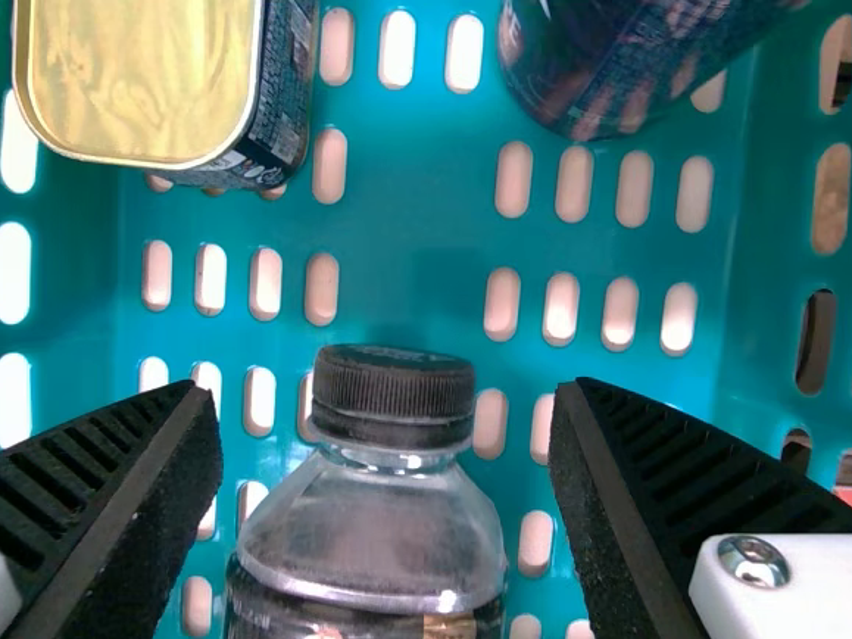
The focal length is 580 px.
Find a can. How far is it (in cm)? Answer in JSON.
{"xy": [623, 59], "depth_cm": 11.2}
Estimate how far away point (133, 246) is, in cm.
18.1
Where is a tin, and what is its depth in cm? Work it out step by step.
Location: (137, 74)
Endpoints: (15, 94), (311, 94)
Size in the image = 311 - 15 = 296 px
Actual size ~ 7.0 cm
Depth = focal length * actual size / size in the image = 580 * 7.0 / 296 = 13.7 cm
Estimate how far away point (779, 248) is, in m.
0.153
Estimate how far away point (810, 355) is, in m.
0.144
